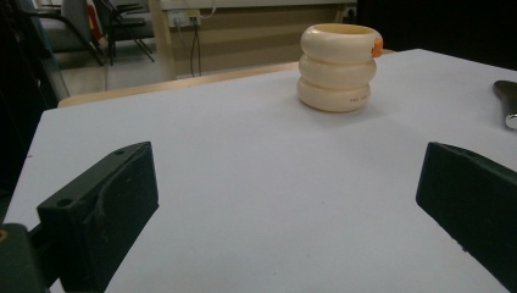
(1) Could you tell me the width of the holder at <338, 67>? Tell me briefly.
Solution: Somewhere near 9.8 centimeters.
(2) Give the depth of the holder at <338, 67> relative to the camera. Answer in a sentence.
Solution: The holder at <338, 67> sits about 32.6 centimeters away.
